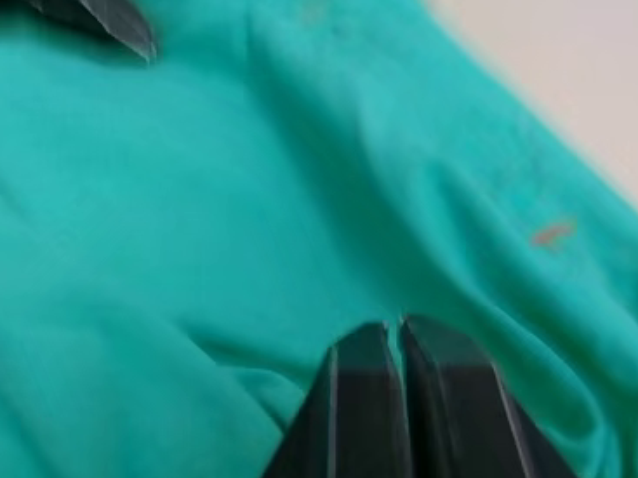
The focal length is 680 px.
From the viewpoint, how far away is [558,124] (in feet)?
0.582

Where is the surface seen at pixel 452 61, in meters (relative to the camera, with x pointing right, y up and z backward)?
(0.041, 0.053, -0.207)

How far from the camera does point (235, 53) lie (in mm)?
210

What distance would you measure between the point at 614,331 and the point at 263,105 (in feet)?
0.386

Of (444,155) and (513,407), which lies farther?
(444,155)

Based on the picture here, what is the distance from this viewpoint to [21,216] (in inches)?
6.37

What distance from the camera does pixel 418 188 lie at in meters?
0.157

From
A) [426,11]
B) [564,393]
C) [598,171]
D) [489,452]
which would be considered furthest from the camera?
[426,11]

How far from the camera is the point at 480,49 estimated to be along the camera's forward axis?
0.700 ft

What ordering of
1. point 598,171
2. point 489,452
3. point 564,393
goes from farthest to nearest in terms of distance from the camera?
point 598,171, point 564,393, point 489,452

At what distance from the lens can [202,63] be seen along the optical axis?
0.210 metres

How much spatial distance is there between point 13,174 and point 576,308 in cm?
13.6

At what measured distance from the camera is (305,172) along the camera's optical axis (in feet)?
0.582

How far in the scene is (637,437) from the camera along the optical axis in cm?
10.8

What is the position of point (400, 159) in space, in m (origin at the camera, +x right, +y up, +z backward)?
(0.020, 0.019, -0.165)

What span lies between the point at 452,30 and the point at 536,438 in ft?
0.594

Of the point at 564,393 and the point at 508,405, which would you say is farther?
the point at 564,393

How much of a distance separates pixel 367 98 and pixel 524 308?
0.080m

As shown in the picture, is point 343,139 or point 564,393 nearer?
point 564,393

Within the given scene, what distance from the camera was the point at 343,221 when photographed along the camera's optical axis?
0.534 feet

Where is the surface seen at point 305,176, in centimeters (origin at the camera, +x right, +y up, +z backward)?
(-0.3, 1.6, -17.7)

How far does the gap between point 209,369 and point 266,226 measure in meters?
0.048

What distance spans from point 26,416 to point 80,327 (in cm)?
2.2
